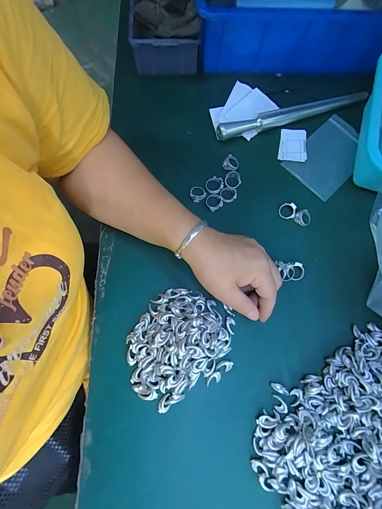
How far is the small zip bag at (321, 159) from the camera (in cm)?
34.6
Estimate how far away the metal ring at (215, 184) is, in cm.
32.9
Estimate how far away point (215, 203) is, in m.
0.322
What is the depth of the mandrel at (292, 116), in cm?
35.3
